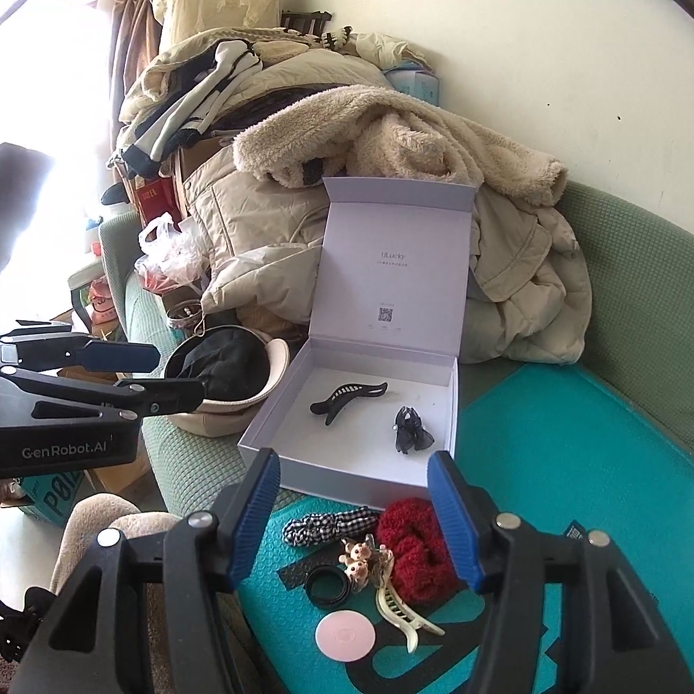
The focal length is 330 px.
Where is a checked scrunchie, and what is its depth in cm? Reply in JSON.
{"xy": [326, 523], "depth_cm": 28.6}
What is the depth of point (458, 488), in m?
0.09
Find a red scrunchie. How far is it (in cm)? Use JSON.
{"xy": [417, 545], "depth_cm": 25.0}
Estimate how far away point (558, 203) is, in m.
0.48
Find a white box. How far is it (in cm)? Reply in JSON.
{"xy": [270, 433], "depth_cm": 39.5}
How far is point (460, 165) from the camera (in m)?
0.41
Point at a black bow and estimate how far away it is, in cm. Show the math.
Pixel: (411, 430)
Edges: (396, 415), (419, 450)
Span in the image = √((419 - 396)² + (450 - 415)²) = 42 px
Physical span ≈ 5.3 cm
Depth = focal length × physical span / span in the image = 330 × 5.3 / 42 = 41.6 cm
